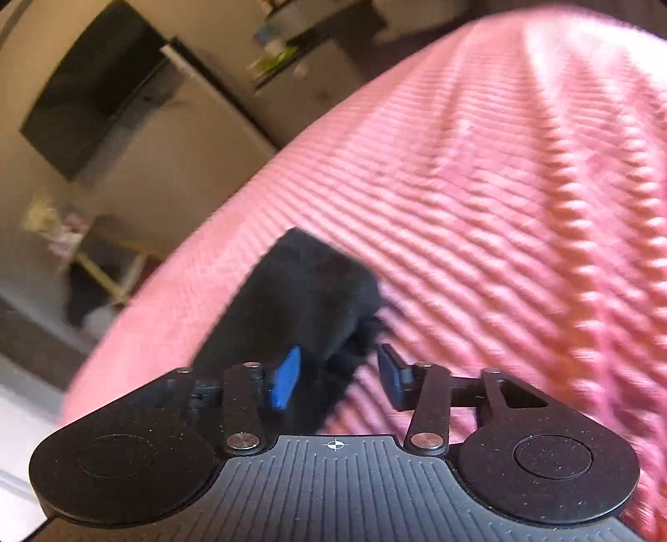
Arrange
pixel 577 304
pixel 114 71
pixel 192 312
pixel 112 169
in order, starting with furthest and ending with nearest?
pixel 112 169 → pixel 114 71 → pixel 192 312 → pixel 577 304

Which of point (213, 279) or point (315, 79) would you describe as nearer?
point (213, 279)

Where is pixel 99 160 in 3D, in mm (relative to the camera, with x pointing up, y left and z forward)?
(616, 1227, 1158)

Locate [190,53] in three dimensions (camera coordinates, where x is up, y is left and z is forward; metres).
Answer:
(0.981, 0.643, 0.967)

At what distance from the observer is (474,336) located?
152 mm

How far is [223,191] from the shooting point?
1.524m

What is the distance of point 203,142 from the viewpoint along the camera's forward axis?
1323 millimetres

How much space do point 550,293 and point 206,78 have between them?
4.756ft

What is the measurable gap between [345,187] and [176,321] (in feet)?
0.869

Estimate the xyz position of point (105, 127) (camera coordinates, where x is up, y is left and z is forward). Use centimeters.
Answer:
(73.4, 111.6, 104.2)

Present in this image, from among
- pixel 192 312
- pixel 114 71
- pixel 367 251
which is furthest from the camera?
pixel 114 71

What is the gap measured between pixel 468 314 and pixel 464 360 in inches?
1.03

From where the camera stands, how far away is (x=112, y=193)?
129.5cm

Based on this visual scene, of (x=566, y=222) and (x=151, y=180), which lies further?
(x=151, y=180)

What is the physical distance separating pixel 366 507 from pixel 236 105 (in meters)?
1.441

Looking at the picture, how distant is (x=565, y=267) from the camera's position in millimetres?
136

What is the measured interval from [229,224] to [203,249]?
0.176 feet

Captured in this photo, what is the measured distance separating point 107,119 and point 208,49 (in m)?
0.581

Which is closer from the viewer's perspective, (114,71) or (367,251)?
(367,251)

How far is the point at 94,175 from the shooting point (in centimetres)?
118.9

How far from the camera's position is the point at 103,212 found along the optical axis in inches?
52.28

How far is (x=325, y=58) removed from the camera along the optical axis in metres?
0.952

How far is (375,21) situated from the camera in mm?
872
